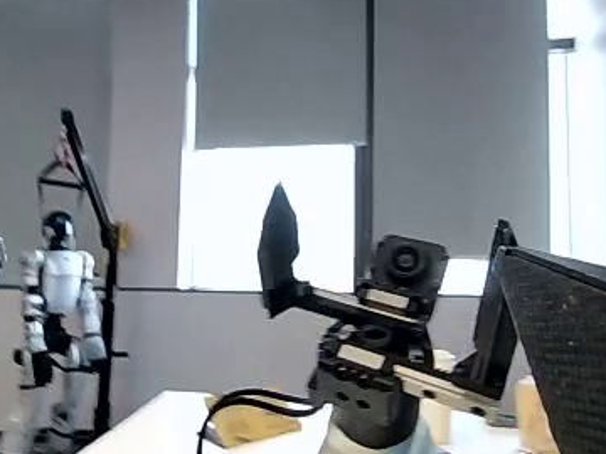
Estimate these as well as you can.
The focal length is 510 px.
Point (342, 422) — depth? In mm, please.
258 mm
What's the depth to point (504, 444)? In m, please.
1.120 m
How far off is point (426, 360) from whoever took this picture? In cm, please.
24.8 cm
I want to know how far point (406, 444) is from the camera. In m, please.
0.269 m
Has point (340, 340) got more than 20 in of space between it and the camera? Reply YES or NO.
NO
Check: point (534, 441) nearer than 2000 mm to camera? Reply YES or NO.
YES
